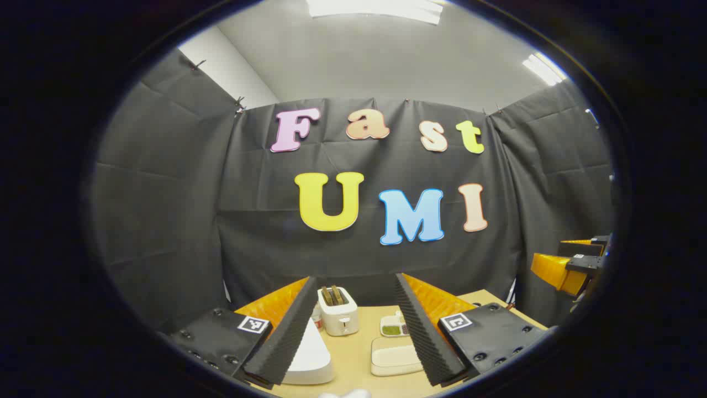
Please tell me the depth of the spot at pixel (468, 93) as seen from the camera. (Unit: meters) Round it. From the viewpoint of this photo, the spot at pixel (468, 93) is 1.69 m away.
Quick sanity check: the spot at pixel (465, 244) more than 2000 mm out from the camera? No.
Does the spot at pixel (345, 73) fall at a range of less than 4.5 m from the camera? Yes.
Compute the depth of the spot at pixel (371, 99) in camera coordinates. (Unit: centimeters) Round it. The distance between the lens and the spot at pixel (371, 99) is 101 cm.
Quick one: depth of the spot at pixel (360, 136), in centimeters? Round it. The depth of the spot at pixel (360, 136) is 96 cm.
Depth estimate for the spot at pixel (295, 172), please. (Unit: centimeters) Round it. Along the camera's viewing axis, the spot at pixel (295, 172) is 92 cm out.
